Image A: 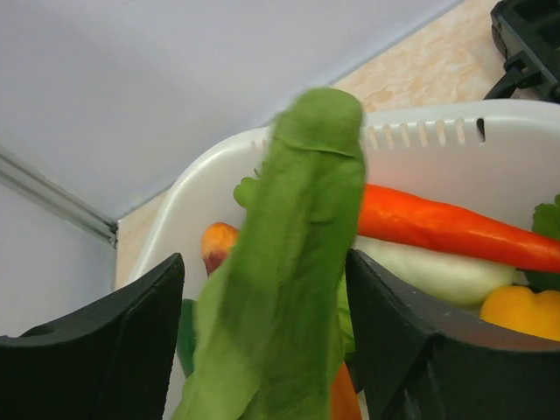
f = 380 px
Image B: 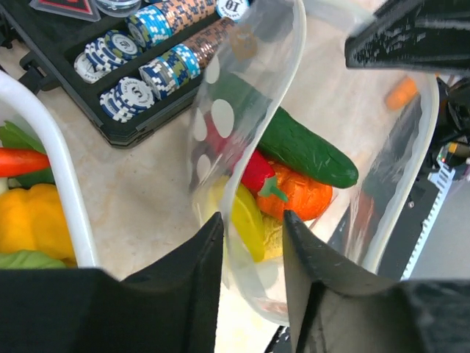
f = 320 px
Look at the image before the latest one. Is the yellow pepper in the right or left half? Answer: Right.
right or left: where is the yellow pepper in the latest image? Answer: Left.
